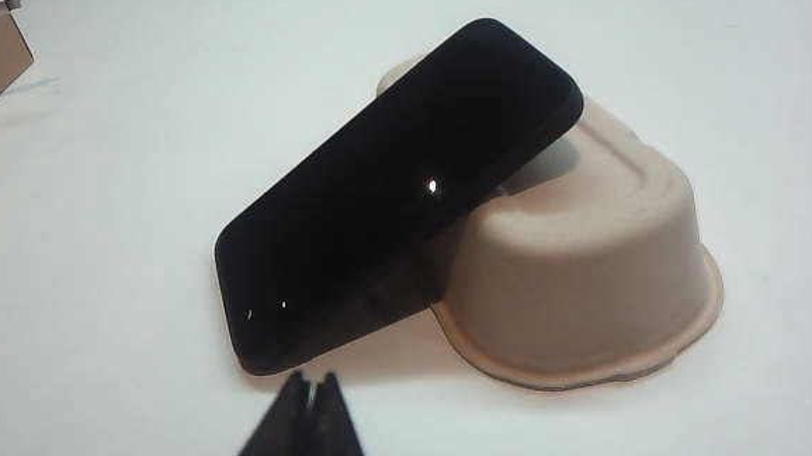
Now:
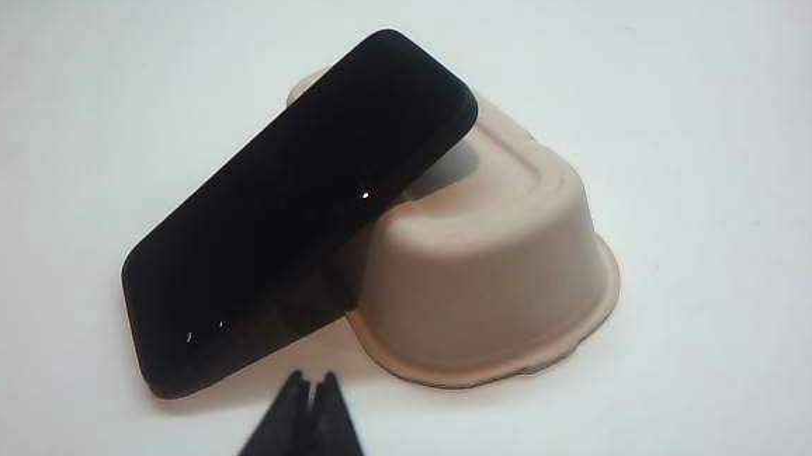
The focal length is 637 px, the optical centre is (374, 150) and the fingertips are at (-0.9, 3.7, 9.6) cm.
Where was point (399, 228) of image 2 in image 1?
[493, 222]
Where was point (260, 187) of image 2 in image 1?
[350, 175]
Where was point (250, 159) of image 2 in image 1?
[341, 146]
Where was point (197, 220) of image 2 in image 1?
[288, 205]
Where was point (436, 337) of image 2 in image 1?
[527, 336]
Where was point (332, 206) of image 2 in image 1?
[422, 198]
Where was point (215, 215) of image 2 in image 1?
[305, 201]
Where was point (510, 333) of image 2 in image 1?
[607, 338]
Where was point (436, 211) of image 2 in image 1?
[533, 207]
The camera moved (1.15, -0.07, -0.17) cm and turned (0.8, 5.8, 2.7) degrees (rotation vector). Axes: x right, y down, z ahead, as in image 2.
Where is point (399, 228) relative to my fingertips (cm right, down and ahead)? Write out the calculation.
In image 1: (493, 222)
Lens distortion: small
With the camera's turn undone = (493, 222) rotated by (-0.8, -5.8, -2.7) degrees = (431, 226)
Disparity in x = 431 - 399 = 32 px
Pixels from centre = 431 - 374 = 57 px
Depth = (focal length · move right - pixels from centre · move ahead) / disparity = (637 · 1.15 - 57 · (-0.17)) / 32 = (732.55 - (-9.69)) / 32 = 742.24 / 32 = 23.2 cm
Right of the camera = (x - centre x) · depth / focal length = (399 - 374) · 23.2 / 637 = 0.9 cm
Down from the camera = (y - centre y) · depth / focal length = (228 - 150) · 23.2 / 637 = 2.8 cm
Offset = (right, down, depth) - fingertips = (0.9, 2.8, 23.2) - (-0.9, 3.7, 9.6) = (1.8, -0.9, 13.6) cm
If I closed now, would that point be between the fingertips? no
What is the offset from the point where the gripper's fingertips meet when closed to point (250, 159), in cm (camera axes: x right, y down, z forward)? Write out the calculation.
In image 1: (341, 146)
Lens distortion: small
With the camera's turn undone = (341, 146) rotated by (-0.8, -5.8, -2.7) degrees = (276, 158)
Disparity in x = 276 - 250 = 26 px
Pixels from centre = 276 - 374 = -98 px
Depth = (focal length · move right - pixels from centre · move ahead) / disparity = (637 · 1.15 - (-98) · (-0.17)) / 26 = (732.55 - 16.66) / 26 = 715.89 / 26 = 27.5 cm
Right of the camera = (x - centre x) · depth / focal length = (250 - 374) · 27.5 / 637 = -5.4 cm
Down from the camera = (y - centre y) · depth / focal length = (159 - 150) · 27.5 / 637 = 0.4 cm
Offset = (right, down, depth) - fingertips = (-5.4, 0.4, 27.5) - (-0.9, 3.7, 9.6) = (-4.5, -3.3, 17.9) cm
If I closed now, would that point be between the fingertips? no
